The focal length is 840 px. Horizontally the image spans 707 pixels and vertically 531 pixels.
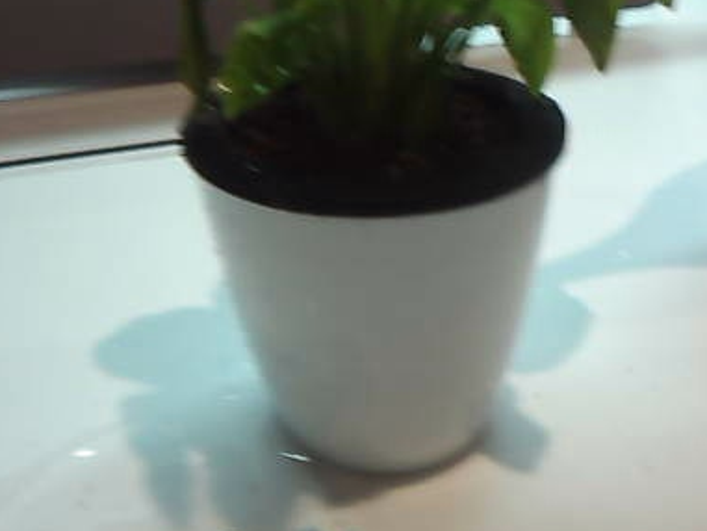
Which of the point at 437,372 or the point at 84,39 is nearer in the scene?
the point at 437,372

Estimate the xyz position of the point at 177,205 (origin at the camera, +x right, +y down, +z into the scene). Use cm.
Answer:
(-10.8, -3.7, 52.6)

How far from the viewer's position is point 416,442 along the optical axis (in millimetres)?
312

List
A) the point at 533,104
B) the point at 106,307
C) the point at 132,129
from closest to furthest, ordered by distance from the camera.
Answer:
1. the point at 533,104
2. the point at 106,307
3. the point at 132,129

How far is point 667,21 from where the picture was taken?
85.6 cm

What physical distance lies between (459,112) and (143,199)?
11.37 inches

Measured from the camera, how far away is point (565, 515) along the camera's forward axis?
30.5cm

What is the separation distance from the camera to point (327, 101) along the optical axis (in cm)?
28.1

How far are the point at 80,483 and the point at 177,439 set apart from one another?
0.127 feet

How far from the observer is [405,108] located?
0.932 ft

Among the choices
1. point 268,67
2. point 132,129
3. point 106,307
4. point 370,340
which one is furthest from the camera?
point 132,129

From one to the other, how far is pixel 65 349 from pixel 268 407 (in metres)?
0.107

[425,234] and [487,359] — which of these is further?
[487,359]

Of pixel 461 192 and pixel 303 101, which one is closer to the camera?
pixel 461 192

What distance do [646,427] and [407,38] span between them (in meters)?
0.189

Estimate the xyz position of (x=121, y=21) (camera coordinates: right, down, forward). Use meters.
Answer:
(-0.185, -0.195, 0.682)

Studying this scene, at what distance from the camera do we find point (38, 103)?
687mm

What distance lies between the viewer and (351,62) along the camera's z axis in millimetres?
271

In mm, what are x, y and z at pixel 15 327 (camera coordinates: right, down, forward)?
(-162, 30, 421)

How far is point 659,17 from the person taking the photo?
87.1 centimetres

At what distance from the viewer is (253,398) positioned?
368 mm

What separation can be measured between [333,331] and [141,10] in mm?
494

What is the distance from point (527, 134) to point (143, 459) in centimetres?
19.4
